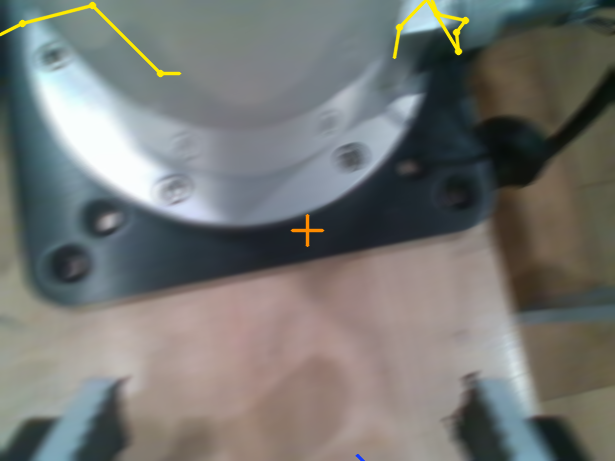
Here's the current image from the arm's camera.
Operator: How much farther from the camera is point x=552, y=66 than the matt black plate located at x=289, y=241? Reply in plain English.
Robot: By about 81.4 centimetres.
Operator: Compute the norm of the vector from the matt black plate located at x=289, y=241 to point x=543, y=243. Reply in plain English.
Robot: Looks like 85.0 centimetres.
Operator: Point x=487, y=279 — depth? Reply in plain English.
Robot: Estimated at 18.9 centimetres.
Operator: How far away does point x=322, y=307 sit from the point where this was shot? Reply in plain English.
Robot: About 18.4 centimetres.
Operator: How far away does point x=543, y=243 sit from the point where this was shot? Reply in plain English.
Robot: It's roughly 94.1 centimetres from the lens.
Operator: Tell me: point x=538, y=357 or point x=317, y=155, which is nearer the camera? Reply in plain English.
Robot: The nearer one is point x=317, y=155.
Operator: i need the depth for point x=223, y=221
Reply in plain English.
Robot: 17.1 centimetres.
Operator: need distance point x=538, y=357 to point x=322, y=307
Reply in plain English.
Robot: Straight line: 83.0 centimetres.
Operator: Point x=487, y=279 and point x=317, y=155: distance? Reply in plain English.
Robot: ~6.8 centimetres
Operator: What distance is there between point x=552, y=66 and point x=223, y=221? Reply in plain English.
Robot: Somewhere around 97.3 centimetres.
